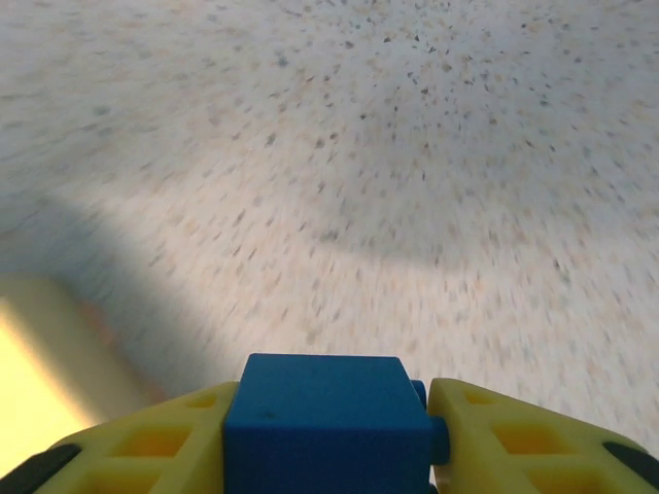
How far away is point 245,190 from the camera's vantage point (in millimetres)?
169

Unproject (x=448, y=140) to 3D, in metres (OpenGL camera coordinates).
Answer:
(0.049, 0.046, -0.167)

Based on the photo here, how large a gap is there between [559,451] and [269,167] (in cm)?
13.9

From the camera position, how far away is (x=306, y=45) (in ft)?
0.541

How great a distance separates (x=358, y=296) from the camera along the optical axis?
6.76 inches

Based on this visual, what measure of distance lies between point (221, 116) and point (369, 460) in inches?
5.66

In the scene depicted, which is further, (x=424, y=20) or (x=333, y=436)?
(x=424, y=20)

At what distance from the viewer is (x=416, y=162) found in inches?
6.60

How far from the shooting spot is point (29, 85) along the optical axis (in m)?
0.167

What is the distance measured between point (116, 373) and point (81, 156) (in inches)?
3.61

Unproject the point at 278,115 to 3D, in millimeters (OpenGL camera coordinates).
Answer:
(-22, 56, -167)

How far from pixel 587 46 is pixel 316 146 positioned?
0.389ft

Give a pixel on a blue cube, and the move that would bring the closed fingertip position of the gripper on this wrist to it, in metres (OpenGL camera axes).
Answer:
(321,420), offset (-0.003, 0.005, 0.023)

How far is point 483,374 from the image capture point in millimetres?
174

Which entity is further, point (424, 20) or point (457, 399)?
point (424, 20)

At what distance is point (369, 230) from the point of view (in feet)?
0.557

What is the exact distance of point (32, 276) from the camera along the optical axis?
16.9 cm
